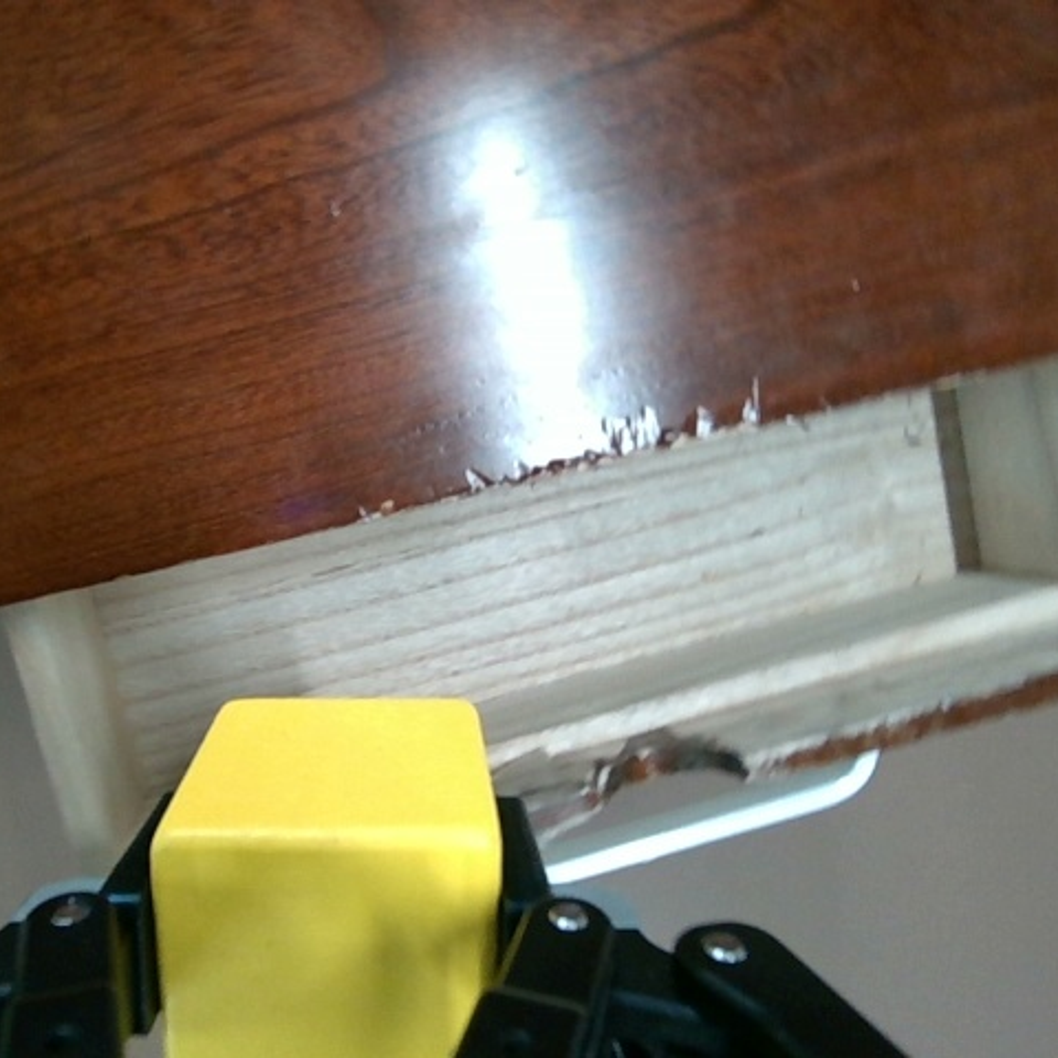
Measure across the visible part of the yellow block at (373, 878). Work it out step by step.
Real size ≈ 4.9 cm
Endpoints: (153, 878), (499, 878)
Size in the image = 499 − 153 = 346 px
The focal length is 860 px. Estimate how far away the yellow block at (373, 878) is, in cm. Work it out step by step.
Distance from the camera = focal length × real size ÷ size in the image = 860 × 4.9 ÷ 346 = 12.2 cm
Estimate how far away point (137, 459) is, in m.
0.188
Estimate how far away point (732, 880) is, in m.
0.433
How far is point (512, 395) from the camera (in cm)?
19.4
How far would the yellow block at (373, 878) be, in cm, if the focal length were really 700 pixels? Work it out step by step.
Distance from the camera = focal length × real size ÷ size in the image = 700 × 4.9 ÷ 346 = 9.9 cm
